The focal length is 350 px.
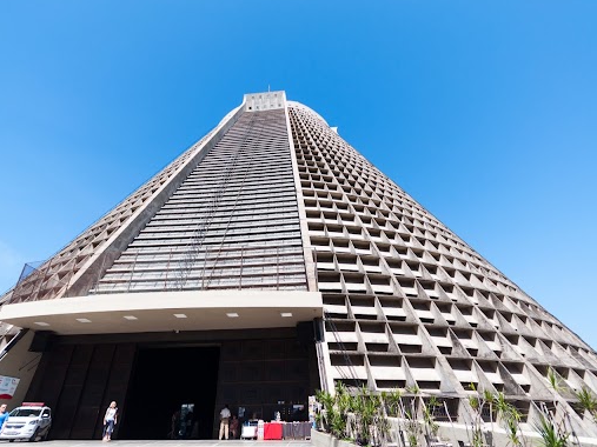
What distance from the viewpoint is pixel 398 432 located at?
847 cm

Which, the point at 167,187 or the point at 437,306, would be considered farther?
the point at 167,187

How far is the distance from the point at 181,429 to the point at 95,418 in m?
6.73

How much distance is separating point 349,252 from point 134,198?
19.8m

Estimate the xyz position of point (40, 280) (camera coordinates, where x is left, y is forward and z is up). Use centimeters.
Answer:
(1300, 1725, -286)

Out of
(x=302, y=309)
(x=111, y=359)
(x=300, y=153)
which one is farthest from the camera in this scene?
(x=300, y=153)

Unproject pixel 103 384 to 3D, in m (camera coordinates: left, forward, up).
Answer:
(9.42, 16.75, -7.72)

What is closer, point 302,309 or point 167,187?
point 302,309

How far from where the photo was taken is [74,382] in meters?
16.8

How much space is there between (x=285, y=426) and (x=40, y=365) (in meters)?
12.5

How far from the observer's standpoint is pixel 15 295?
1675 centimetres

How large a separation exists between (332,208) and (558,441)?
1957 centimetres

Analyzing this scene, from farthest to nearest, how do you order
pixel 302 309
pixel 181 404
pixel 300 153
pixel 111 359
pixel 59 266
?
pixel 300 153
pixel 181 404
pixel 59 266
pixel 111 359
pixel 302 309

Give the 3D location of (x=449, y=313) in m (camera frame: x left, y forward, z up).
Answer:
(-7.31, 17.80, -4.37)

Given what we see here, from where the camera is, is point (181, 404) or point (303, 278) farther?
point (181, 404)

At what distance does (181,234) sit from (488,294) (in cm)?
1806

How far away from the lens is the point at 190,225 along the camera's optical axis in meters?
22.5

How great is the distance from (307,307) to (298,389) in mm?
4318

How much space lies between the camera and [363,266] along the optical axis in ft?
61.8

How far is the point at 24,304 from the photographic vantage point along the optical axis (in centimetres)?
1446

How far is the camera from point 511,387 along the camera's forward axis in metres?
14.2

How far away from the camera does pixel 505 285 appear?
24.1 metres

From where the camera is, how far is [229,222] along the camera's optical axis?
2221cm
